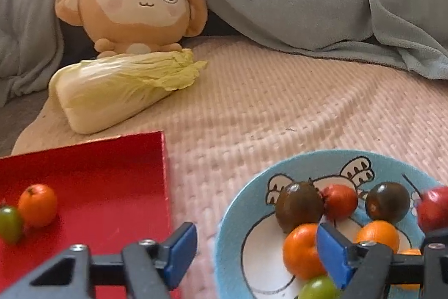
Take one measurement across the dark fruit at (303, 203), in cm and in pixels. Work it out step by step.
Real size ≈ 3.7 cm
Edges: (275, 213), (321, 197)
Size in the image = √((321 − 275)² + (213 − 197)²) = 49 px
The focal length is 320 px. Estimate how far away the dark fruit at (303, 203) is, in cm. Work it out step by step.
Distance = focal length × real size ÷ size in the image = 320 × 3.7 ÷ 49 = 24.2 cm
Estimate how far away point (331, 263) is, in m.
0.116
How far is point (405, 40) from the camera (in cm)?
42.4
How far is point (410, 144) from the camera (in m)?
0.315
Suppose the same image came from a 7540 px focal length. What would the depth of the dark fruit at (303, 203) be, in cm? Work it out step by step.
Distance = focal length × real size ÷ size in the image = 7540 × 3.7 ÷ 49 = 569.3 cm
